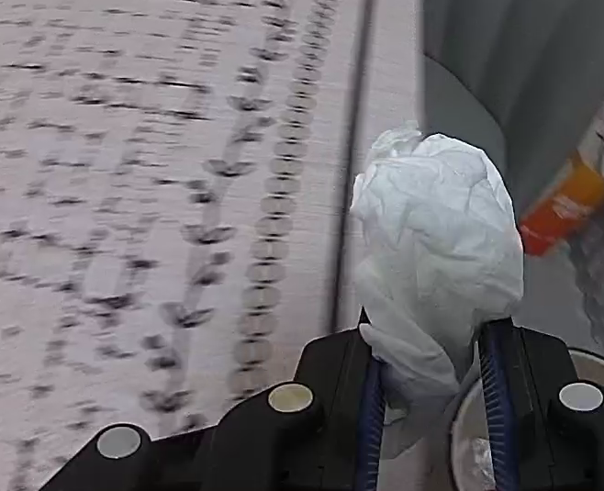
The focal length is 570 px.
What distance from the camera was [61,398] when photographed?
19.5 centimetres

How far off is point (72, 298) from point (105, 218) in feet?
0.136

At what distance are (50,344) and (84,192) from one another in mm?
76

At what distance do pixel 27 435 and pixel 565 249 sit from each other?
1.169 m

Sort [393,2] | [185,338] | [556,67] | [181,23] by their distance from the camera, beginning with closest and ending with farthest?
1. [185,338]
2. [181,23]
3. [393,2]
4. [556,67]

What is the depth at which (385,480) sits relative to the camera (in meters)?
0.184

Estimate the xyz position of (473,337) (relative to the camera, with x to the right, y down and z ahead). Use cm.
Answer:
(3.1, 1.8, 10.2)

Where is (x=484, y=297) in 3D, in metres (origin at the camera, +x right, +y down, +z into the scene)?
(0.033, 0.010, 0.100)

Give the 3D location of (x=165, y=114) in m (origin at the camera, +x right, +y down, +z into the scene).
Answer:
(-0.072, -0.065, 0.283)

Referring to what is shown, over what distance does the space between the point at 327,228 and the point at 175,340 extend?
3.24 inches

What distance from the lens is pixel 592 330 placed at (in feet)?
3.361

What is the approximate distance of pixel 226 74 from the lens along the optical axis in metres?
0.304

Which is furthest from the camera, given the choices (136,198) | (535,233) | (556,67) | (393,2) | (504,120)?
(535,233)

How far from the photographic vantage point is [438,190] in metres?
0.100

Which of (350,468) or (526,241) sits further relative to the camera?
(526,241)

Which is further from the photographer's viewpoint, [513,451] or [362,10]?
[362,10]

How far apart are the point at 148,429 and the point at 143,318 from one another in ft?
0.148

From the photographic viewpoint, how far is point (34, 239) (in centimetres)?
23.4

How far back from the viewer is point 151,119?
279 mm

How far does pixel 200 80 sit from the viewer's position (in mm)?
300

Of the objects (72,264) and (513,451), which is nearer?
(513,451)

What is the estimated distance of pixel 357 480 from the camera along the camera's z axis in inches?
2.78

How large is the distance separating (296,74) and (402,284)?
9.07 inches
